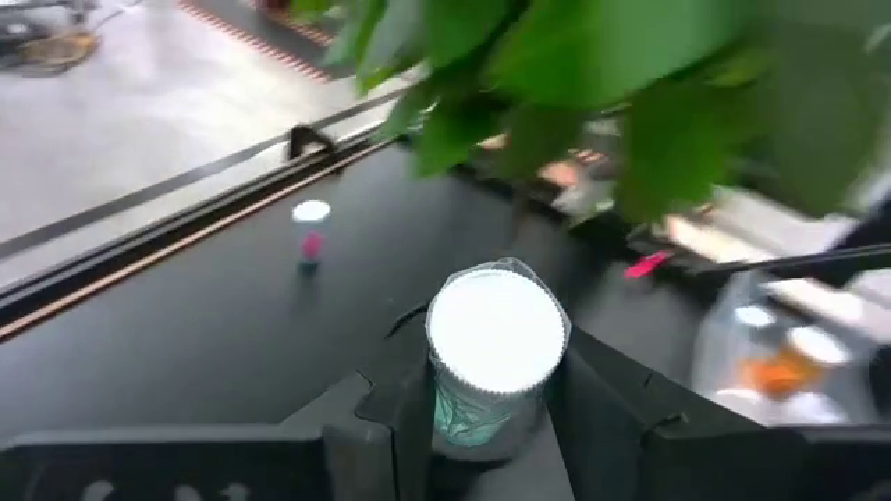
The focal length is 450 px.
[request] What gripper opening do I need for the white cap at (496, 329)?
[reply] 2.5 cm
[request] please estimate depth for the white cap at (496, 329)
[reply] 8.2 cm
